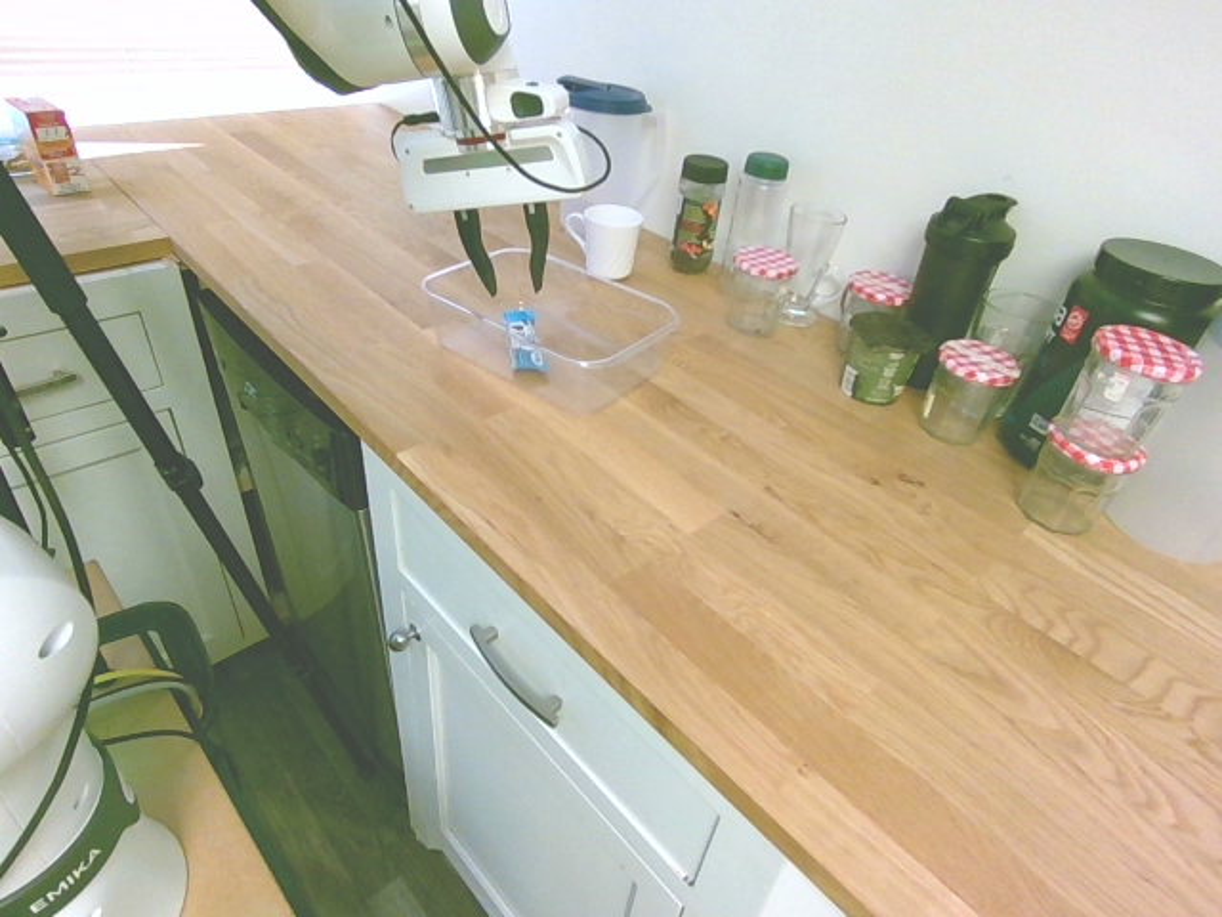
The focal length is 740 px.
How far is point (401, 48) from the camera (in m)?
0.611
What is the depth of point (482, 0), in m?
0.600
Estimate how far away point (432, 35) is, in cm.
60.0
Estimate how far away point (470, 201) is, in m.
0.781
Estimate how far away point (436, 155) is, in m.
0.765
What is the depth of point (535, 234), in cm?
79.2
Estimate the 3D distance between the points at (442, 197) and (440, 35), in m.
0.199
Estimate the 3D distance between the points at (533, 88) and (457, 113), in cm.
7.7
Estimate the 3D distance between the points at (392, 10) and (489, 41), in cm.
7.9
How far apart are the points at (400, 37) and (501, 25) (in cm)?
9.0
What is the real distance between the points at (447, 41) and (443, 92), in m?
0.108
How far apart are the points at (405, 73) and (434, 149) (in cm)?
12.4
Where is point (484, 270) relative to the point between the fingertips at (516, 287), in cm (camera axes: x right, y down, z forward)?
-3.4, -1.6, -1.5
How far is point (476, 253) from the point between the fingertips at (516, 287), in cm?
5.7
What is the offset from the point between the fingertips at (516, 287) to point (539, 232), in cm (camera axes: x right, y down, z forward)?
3.1, -4.8, -5.0
